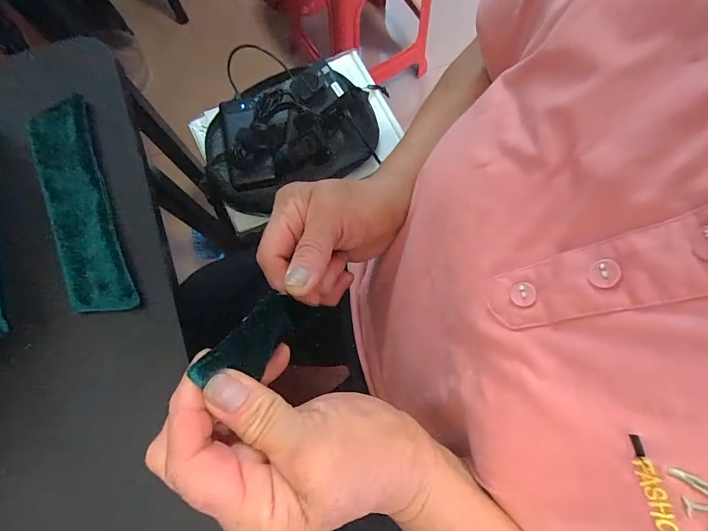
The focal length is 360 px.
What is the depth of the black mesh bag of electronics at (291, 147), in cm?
56.6
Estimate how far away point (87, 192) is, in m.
0.27
